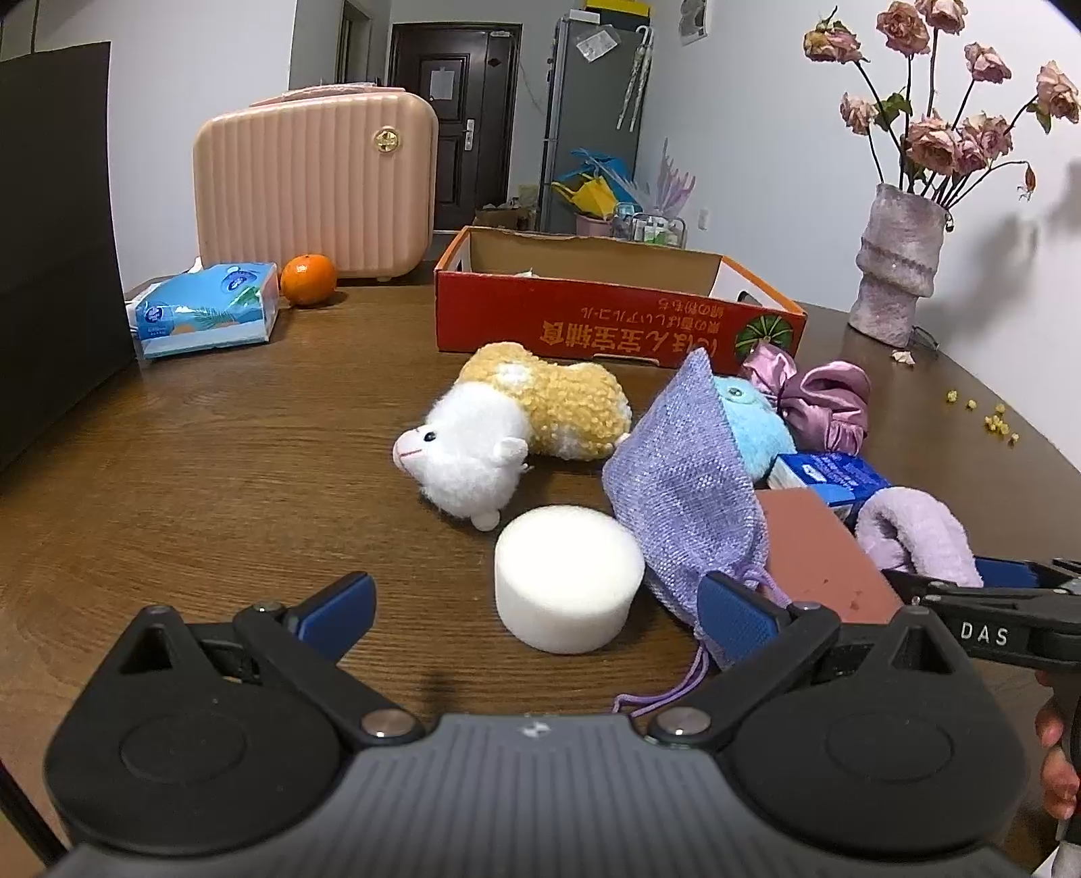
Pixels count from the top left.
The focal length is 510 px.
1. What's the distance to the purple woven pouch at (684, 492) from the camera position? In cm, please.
About 19.7 cm.
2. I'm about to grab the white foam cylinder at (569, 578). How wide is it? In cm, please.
About 5.7 cm.
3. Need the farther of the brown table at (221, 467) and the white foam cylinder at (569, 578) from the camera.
The brown table.
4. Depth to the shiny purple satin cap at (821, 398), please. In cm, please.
About 30.9 cm.
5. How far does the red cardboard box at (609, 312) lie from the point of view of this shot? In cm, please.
About 39.9 cm.
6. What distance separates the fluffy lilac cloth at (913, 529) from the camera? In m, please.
About 0.207 m.
